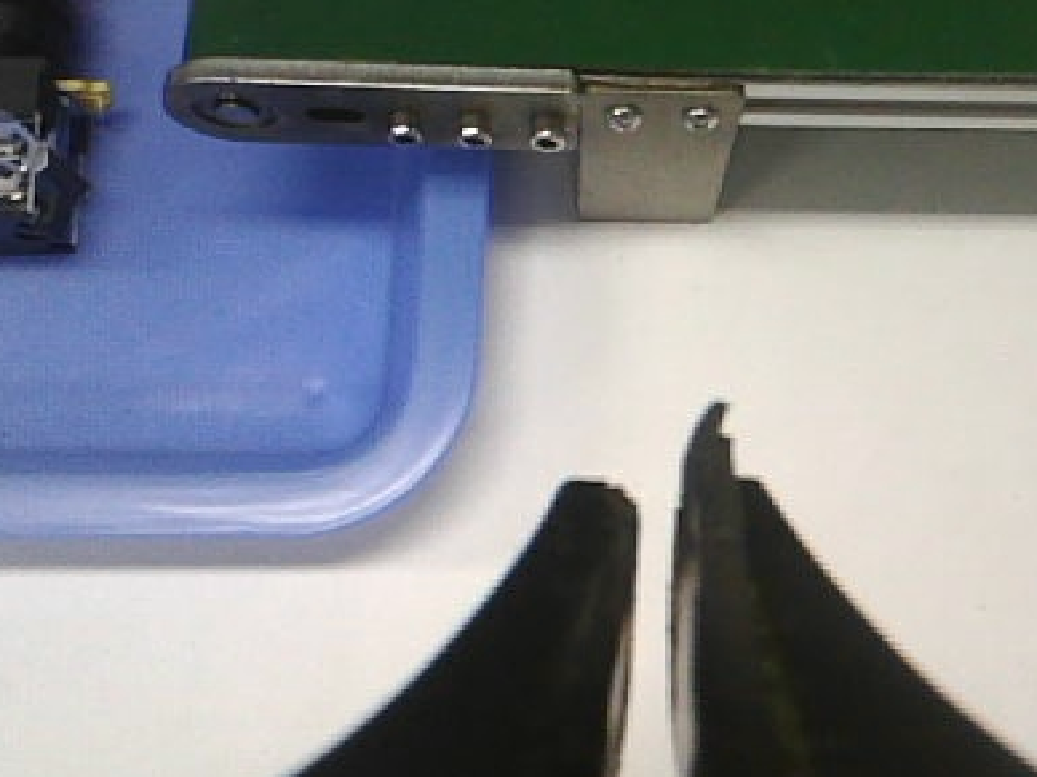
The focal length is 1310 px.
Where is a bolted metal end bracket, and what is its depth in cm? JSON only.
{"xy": [656, 134], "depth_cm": 27.9}
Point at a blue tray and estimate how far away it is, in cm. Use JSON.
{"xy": [247, 361], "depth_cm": 30.5}
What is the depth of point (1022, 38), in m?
0.27
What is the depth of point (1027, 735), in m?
0.29
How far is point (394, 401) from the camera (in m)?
0.29
